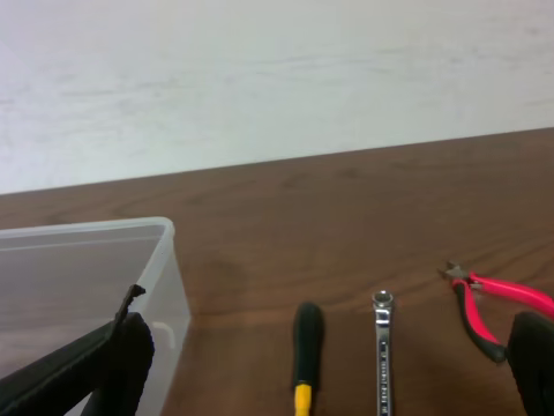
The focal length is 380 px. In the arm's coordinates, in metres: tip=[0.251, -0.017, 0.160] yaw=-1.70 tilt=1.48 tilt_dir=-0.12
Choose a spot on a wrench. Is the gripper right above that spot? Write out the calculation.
Wrench: at (381, 347)
Going straight down, the gripper lands: below the picture
Error right in the picture ≈ 0.024 m
Error up in the picture ≈ 0.135 m
Picture right, in the arm's axes = (cos(yaw), sin(yaw)) = (cos(-1.70), sin(-1.70)) = (-0.129, -0.992)
Picture up, in the arm's axes = (-sin(yaw), cos(yaw)) = (0.992, -0.129)
Move = error right × picture right + error up × picture up = 0.024 × (-0.129, -0.992) + 0.135 × (0.992, -0.129) = (0.131, -0.041) m
Target = tip + move = (0.251, -0.017) + (0.131, -0.041) = (0.382, -0.058) m
Distance to move = √(0.131² + (-0.041)²) = 0.137 m
Lined up (within 0.02 m)? 0.137 ≥ 0.02, so no
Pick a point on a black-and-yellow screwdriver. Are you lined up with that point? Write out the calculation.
Black-and-yellow screwdriver: at (307, 342)
Going straight down, the gripper lands: below the picture
Error right in the picture ≈ -0.033 m
Error up in the picture ≈ 0.136 m
Picture right, in the arm's axes = (cos(yaw), sin(yaw)) = (cos(-1.70), sin(-1.70)) = (-0.129, -0.992)
Picture up, in the arm's axes = (-sin(yaw), cos(yaw)) = (0.992, -0.129)
Move = error right × picture right + error up × picture up = -0.033 × (-0.129, -0.992) + 0.136 × (0.992, -0.129) = (0.139, 0.015) m
Target = tip + move = (0.251, -0.017) + (0.139, 0.015) = (0.390, -0.002) m
Distance to move = √(0.139² + 0.015²) = 0.140 m
Lined up (within 0.02 m)? 0.140 ≥ 0.02, so no
